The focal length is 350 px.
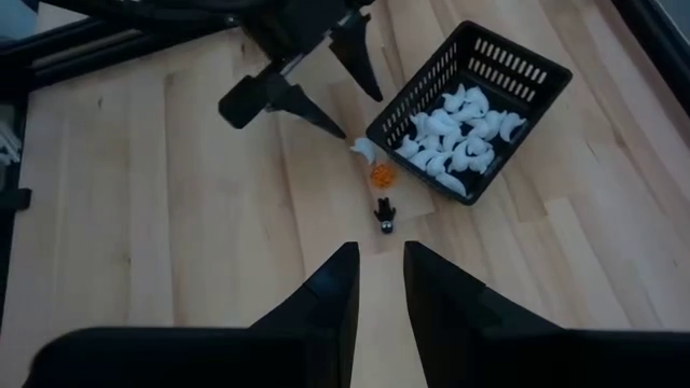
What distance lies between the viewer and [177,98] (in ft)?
1.405

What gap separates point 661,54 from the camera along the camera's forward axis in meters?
0.341

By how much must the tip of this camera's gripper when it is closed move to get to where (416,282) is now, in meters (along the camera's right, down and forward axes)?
(0.007, 0.005, -0.016)

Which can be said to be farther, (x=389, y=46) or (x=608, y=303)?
(x=389, y=46)

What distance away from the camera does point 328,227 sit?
13.60 inches

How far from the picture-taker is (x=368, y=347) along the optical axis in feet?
0.999

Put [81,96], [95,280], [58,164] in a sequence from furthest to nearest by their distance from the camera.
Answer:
[81,96]
[58,164]
[95,280]

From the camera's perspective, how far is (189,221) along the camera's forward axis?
0.370 m

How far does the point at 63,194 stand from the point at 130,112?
0.404ft

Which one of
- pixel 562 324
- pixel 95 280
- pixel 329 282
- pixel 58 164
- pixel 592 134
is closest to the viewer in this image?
pixel 329 282

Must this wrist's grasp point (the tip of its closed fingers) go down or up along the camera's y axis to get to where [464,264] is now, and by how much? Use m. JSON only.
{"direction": "down", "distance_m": 0.044}

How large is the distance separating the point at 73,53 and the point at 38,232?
24.3 centimetres

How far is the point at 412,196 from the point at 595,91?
215 millimetres

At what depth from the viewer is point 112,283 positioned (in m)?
0.360

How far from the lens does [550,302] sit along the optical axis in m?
0.294

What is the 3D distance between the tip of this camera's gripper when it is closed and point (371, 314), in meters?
0.222

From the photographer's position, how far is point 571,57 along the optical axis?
366mm

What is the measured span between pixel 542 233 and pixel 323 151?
224 mm

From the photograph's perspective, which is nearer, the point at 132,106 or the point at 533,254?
the point at 533,254

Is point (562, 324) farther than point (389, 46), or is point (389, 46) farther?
point (389, 46)

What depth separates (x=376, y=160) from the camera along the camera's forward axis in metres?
0.361

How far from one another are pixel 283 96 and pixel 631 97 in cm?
33.7

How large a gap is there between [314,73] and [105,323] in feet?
1.124

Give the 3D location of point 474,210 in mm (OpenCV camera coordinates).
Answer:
(118, 15, 329)

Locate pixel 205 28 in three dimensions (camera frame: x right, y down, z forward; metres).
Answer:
(-0.184, -0.214, 0.449)

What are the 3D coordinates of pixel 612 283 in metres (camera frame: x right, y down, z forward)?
(0.222, 0.075, 0.292)

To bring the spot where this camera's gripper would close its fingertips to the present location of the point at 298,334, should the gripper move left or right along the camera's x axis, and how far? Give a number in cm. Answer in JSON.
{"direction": "left", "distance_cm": 1.6}
